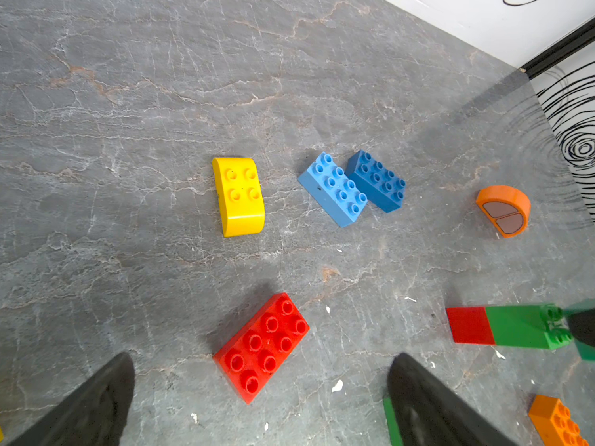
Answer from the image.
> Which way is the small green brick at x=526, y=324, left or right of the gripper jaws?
right
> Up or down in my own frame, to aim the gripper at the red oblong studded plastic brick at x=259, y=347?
down
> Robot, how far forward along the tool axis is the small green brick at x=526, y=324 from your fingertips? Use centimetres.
9
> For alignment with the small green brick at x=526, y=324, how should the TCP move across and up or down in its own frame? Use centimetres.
22 right, 9 down
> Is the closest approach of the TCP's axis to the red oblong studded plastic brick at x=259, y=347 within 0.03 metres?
No
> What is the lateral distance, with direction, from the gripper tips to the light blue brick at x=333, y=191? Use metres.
0.07 right
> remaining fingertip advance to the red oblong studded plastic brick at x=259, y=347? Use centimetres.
6
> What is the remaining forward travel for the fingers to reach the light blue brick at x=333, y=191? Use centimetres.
17
